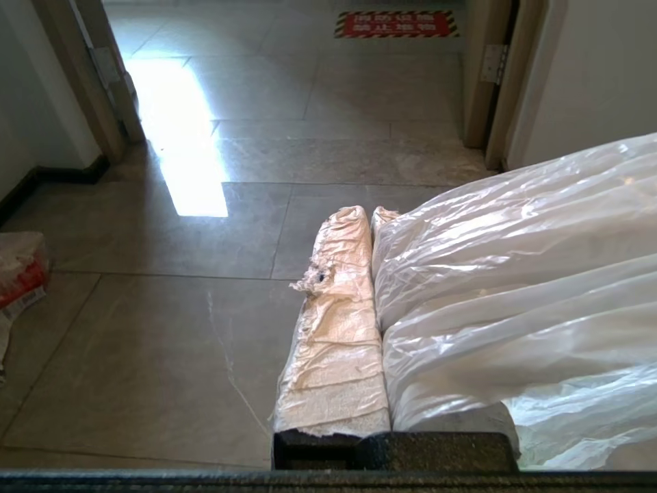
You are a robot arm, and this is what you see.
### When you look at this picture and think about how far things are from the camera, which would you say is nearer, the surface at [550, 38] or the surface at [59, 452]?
the surface at [59, 452]

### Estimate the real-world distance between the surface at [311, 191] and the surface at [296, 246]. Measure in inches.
roughly 9 inches

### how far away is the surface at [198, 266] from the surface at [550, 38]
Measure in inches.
roughly 37 inches

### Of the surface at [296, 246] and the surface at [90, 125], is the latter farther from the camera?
yep

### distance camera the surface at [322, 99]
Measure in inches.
roughly 66 inches

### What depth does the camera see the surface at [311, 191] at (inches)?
roughly 49 inches

